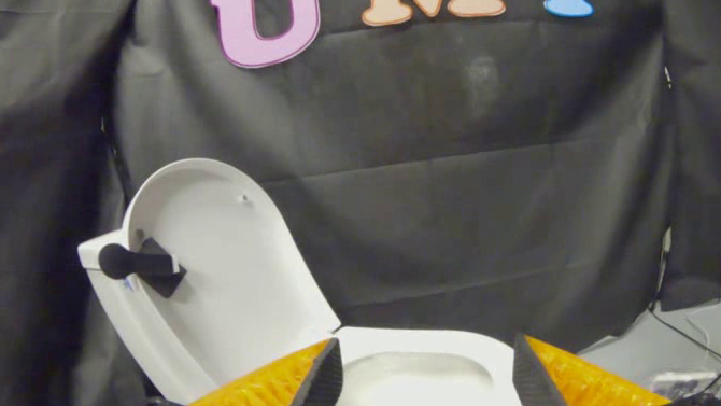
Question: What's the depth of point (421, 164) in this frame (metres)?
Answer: 0.777 metres.

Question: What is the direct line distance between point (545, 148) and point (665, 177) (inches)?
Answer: 16.2 inches.

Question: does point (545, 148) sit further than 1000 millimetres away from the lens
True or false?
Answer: False.

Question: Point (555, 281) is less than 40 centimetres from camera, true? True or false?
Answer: False.

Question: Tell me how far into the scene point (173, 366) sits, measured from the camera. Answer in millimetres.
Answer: 363 millimetres.

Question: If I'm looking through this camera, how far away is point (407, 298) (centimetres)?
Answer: 83.0 centimetres.

